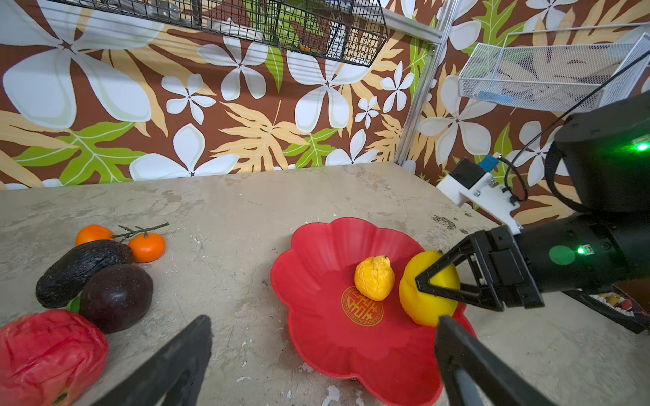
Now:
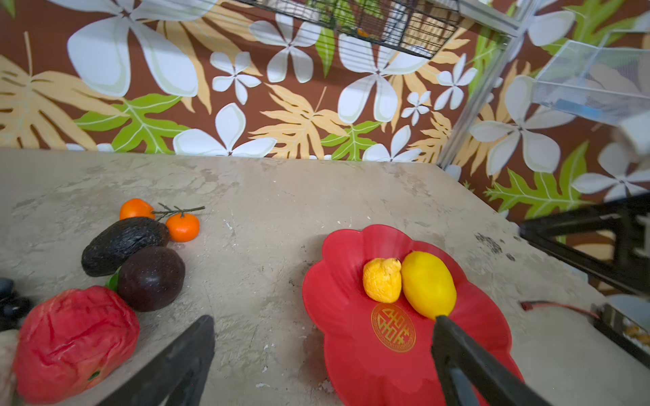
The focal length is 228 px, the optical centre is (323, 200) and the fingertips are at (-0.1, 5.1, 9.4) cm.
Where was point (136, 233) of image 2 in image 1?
[96, 255]
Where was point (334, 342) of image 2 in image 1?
[304, 321]
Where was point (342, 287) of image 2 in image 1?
[313, 275]
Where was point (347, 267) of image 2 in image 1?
[318, 256]
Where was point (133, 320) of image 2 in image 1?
[100, 337]
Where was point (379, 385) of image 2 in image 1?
[347, 354]
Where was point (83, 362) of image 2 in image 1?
[49, 381]
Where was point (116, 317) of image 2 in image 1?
[81, 334]
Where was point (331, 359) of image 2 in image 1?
[300, 336]
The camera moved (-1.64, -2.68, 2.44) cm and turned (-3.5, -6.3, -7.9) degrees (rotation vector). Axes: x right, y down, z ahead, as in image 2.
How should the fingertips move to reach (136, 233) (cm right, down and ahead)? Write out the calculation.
Match in image 1: (96, 255)
Lens distortion: small
With the camera's turn undone = (96, 255) rotated by (3.5, 6.3, 7.9) degrees = (139, 209)
Shift in y = 209 - 233 = -24 px
Pixels from centre = 209 - 200 = 9 px
Depth = (focal length · move down - pixels from centre · move ahead) / shift = (228 · (-2.68) - 9 · 2.44) / (-24) = (-611.04 - 21.96) / (-24) = -633 / (-24) = 26.4 cm
Right of the camera ≈ -21.7 cm
Down from the camera ≈ 3.6 cm
Offset = (right, down, depth) - fingertips = (-21.7, 3.6, 26.4) - (-0.1, 5.1, 9.4) = (-21.6, -1.5, 17.0) cm
Between the fingers? no
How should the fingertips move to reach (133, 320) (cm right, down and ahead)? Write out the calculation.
Match in image 1: (100, 337)
Lens distortion: small
With the camera's turn undone = (100, 337) rotated by (3.5, 6.3, 7.9) degrees = (136, 281)
Shift in y = 281 - 320 = -39 px
Pixels from centre = 281 - 200 = 81 px
Depth = (focal length · move down - pixels from centre · move ahead) / shift = (228 · (-2.68) - 81 · 2.44) / (-39) = (-611.04 - 197.64) / (-39) = -808.68 / (-39) = 20.7 cm
Right of the camera ≈ -17.3 cm
Down from the camera ≈ 10.2 cm
Offset = (right, down, depth) - fingertips = (-17.3, 10.2, 20.7) - (-0.1, 5.1, 9.4) = (-17.2, 5.1, 11.3) cm
Between the fingers? no
